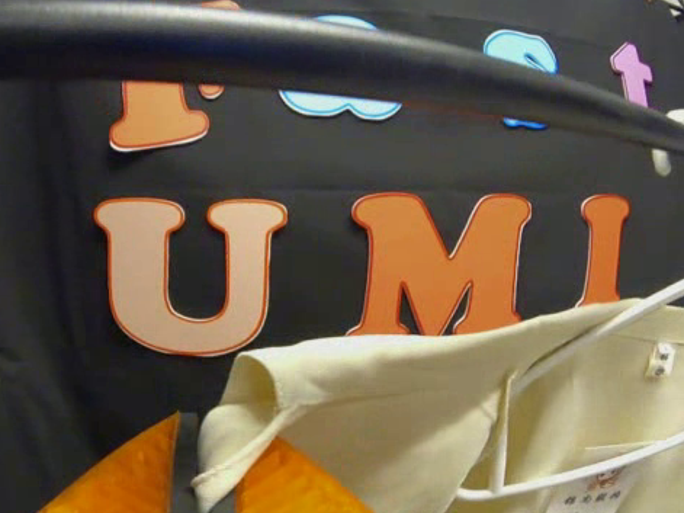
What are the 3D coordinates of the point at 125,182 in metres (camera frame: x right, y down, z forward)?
(-0.353, -0.136, 0.693)

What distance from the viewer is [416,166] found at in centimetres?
77.4

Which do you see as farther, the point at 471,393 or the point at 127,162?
the point at 127,162

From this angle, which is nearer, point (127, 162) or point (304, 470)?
point (304, 470)

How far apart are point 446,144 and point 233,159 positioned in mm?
371

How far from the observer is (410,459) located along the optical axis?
0.587 feet

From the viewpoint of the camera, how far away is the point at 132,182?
695 mm

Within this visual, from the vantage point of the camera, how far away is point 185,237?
2.345ft

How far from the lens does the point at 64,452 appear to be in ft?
2.360

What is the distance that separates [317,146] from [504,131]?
353 mm

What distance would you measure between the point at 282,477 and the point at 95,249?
715 mm

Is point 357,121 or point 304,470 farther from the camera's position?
point 357,121

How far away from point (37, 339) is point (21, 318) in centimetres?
5.2

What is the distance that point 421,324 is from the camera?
77.8 cm

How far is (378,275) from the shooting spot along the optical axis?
0.761 m

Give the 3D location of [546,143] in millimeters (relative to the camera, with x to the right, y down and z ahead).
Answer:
(403, -220, 800)

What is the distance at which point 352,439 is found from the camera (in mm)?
170

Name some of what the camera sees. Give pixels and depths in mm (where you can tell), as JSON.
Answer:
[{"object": "cream garment", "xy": [420, 407], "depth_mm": 180}, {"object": "black rail", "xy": [144, 37]}]
